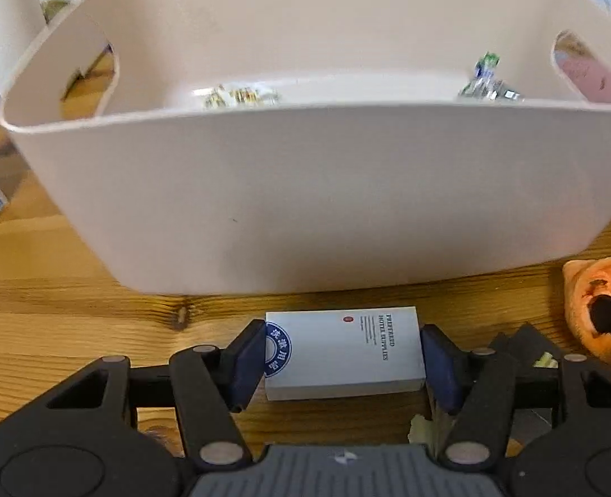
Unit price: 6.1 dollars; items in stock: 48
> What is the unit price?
6.1 dollars
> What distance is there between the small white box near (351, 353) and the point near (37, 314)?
0.18 metres
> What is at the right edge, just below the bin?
A fuzzy orange object with a dark spot
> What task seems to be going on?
The gripper seems to be picking up a small box, perhaps to put it in the bin.
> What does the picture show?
A black two-fingered gripper is around a small white box on a wooden surface, in front of a large pale bin with a few shiny wrappers inside.
